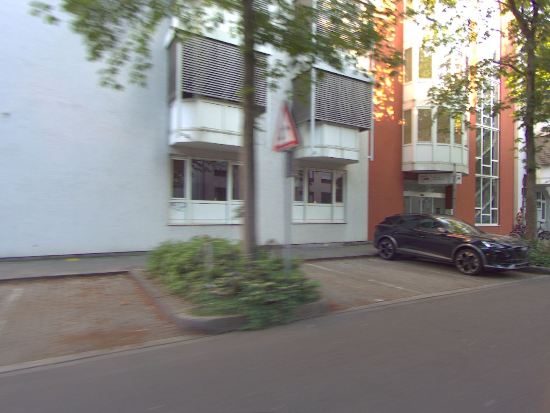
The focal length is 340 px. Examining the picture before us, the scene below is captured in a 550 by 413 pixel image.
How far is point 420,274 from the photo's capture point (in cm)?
845

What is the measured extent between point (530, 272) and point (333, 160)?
7392mm

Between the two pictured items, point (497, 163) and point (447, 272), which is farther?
point (497, 163)

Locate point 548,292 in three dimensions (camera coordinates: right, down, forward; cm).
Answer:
(534, 160, 676)

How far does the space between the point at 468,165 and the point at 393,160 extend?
21.2 ft

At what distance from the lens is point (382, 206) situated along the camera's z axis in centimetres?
1594

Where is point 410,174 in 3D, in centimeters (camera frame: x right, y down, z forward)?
(669, -151, 1701)

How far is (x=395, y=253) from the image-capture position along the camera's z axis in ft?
39.9

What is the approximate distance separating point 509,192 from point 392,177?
1117 cm

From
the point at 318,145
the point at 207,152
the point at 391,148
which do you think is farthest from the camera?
the point at 391,148

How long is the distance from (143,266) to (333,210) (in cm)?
846

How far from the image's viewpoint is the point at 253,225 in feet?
18.0

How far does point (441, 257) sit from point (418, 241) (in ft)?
2.63

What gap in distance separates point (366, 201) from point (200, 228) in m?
7.93

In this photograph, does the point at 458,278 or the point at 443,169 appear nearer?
the point at 458,278

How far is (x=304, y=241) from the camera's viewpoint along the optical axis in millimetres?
13220

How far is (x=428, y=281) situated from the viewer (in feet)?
25.6

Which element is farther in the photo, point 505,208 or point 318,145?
point 505,208

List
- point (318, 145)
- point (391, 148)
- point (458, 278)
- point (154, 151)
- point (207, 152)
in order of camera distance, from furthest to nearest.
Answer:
1. point (391, 148)
2. point (318, 145)
3. point (207, 152)
4. point (154, 151)
5. point (458, 278)

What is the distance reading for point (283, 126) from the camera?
217 inches

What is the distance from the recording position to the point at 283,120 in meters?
5.38

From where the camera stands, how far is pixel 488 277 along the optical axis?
8.43 m

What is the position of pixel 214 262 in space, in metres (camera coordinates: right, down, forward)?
(-0.99, 0.89, 5.52)
